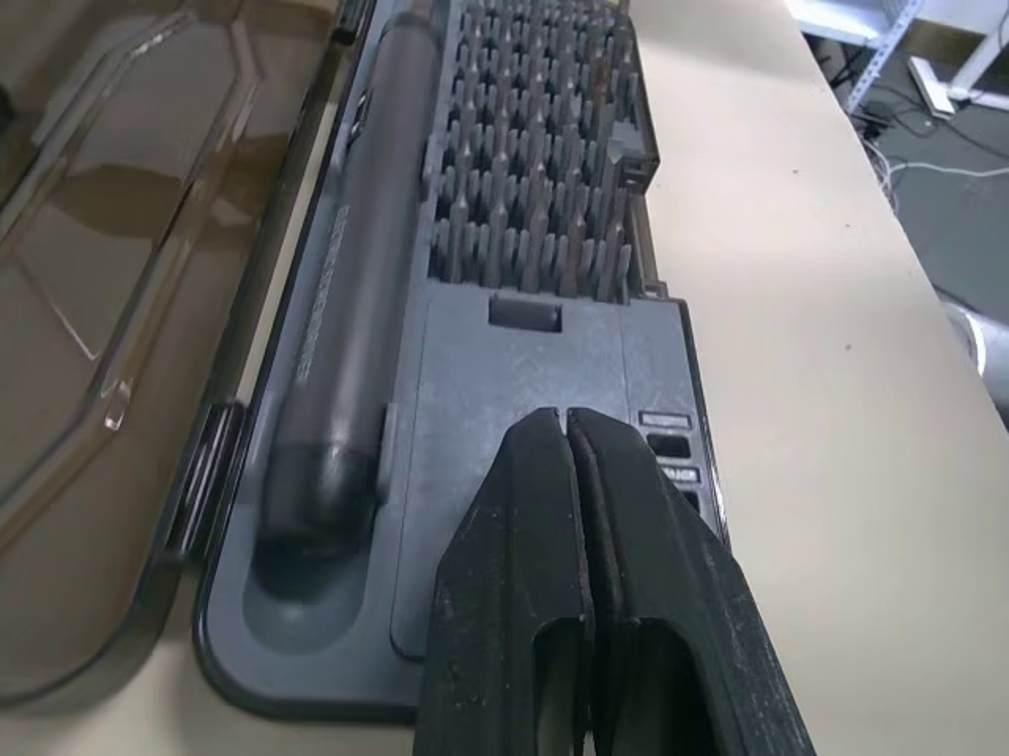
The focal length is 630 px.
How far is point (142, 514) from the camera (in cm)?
9.8
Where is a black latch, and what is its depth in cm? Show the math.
Location: (212, 463)
Edges: (182, 561), (230, 403)
Apparent size = √((230 − 182)² + (561 − 403)²) = 165 px
Actual size ≈ 2.7 cm
Depth = focal length × actual size ÷ apparent size = 630 × 2.7 ÷ 165 = 10.3 cm
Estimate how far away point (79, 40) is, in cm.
16.3
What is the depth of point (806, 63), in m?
0.230
